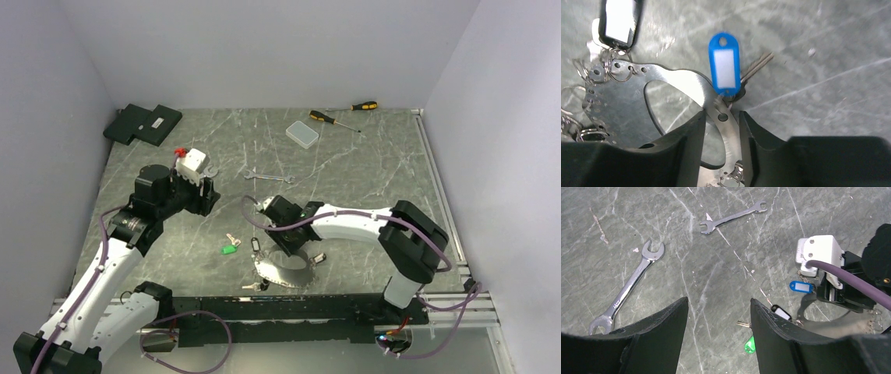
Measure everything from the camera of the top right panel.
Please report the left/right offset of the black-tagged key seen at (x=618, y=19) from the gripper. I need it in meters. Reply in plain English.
In the left-right direction, the black-tagged key seen at (x=618, y=19) is displaced from the claw by 0.069 m to the left.
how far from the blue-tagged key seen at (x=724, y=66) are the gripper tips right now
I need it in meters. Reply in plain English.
The blue-tagged key seen at (x=724, y=66) is located 0.046 m from the end effector's fingertips.
